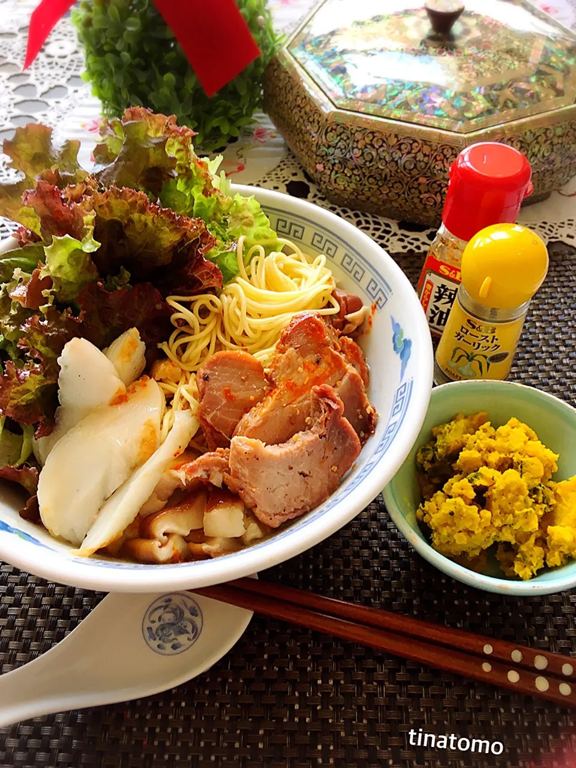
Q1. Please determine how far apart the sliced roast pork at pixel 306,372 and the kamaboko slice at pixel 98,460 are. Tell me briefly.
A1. ~9.1 centimeters

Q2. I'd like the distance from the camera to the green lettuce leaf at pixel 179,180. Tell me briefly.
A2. Its depth is about 36.9 centimeters.

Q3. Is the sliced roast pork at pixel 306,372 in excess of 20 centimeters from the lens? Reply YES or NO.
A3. YES.

